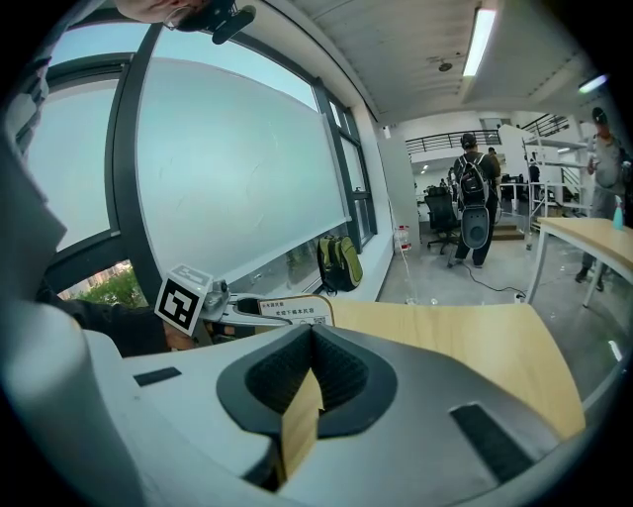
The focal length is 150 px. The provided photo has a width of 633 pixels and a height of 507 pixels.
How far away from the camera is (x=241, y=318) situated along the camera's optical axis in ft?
0.62

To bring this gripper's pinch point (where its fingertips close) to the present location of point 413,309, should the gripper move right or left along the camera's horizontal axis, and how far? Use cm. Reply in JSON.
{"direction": "right", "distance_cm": 22.6}

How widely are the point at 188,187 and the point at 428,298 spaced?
1.86 meters

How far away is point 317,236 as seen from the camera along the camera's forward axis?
1.22 metres

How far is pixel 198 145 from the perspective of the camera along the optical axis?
470mm

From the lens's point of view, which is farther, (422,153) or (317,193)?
(422,153)

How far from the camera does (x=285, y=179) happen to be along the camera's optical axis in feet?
2.94

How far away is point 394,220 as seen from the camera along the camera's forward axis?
206.7 centimetres

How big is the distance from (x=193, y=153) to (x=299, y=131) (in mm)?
870

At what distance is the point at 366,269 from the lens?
1238 mm

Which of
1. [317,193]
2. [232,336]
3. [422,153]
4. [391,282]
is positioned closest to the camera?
[232,336]

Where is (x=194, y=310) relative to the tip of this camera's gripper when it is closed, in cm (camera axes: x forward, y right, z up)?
(4.0, -13.8, -1.7)

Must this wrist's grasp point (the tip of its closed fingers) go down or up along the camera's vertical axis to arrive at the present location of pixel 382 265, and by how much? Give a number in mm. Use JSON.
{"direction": "down", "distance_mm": 81}

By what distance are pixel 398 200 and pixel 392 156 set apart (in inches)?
25.69

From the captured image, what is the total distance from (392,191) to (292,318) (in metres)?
2.35

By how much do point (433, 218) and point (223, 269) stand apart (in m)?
2.85

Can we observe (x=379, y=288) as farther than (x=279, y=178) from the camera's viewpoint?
Yes

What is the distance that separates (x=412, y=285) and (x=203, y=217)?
5.962 feet

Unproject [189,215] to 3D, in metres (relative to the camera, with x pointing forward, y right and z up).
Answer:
(0.479, -0.489, 0.149)

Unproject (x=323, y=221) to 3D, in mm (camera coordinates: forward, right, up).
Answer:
(1241, 86, 269)

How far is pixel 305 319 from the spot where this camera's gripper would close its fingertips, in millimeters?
116

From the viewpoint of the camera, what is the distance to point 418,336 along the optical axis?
22.0 centimetres

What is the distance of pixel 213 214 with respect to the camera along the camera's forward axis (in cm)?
55.9

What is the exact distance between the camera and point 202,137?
0.48 metres

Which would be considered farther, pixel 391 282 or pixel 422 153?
pixel 422 153

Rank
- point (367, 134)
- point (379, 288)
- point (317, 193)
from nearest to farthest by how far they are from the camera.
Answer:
point (317, 193) < point (379, 288) < point (367, 134)

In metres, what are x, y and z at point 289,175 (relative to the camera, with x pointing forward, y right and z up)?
(0.923, -0.162, 0.516)
